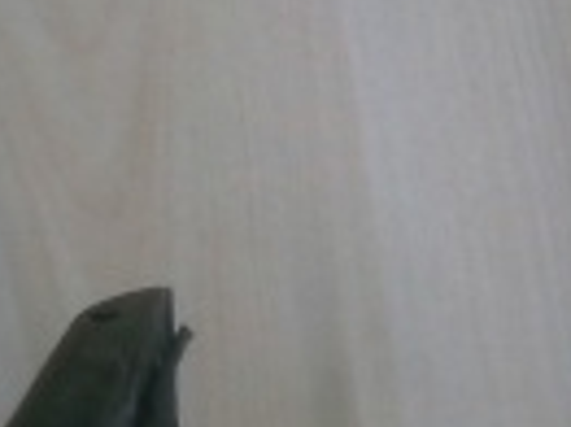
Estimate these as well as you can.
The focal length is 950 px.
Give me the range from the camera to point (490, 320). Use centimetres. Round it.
Approximately 17 cm.

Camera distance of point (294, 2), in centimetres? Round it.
Approximately 18 cm.

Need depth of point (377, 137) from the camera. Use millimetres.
Approximately 177 mm.

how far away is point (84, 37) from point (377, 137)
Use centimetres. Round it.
Approximately 6 cm.

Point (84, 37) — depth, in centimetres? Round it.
Approximately 18 cm.

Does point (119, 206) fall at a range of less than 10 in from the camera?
Yes.

